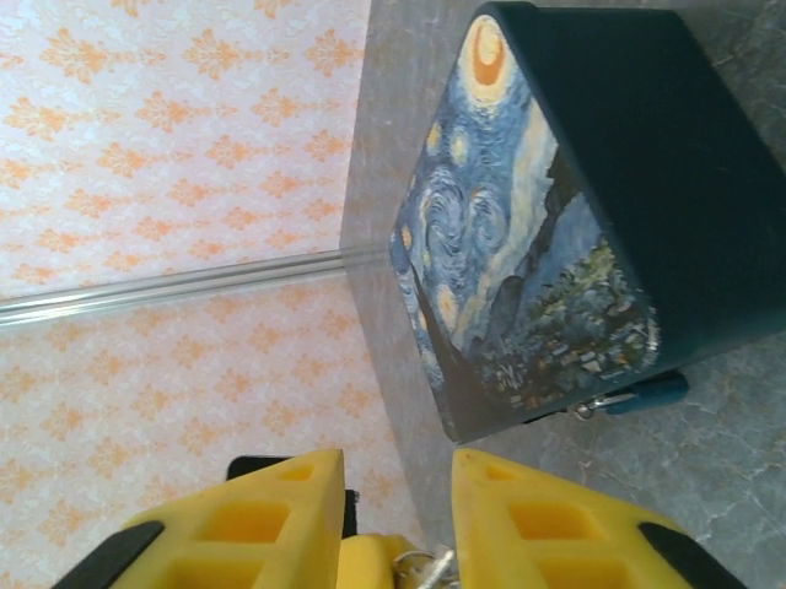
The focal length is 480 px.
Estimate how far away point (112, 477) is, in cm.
68.5
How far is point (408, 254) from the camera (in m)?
0.268
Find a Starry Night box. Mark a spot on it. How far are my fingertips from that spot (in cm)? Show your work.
Where the fingertips would meet: pixel (399, 471), depth ≈ 9.3 cm
Starry Night box: pixel (587, 239), depth ≈ 12.8 cm
Forward = object depth - fingertip depth = 12.8 - 9.3 = 3.5 cm
Right of the fingertips ≈ 5.1 cm
Down from the fingertips ≈ -4.9 cm
Total distance = sqrt(forward^2 + right^2 + down^2) = sqrt(3.5^2 + 5.1^2 + (-4.9)^2) = 7.9 cm
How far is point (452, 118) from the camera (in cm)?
18.8
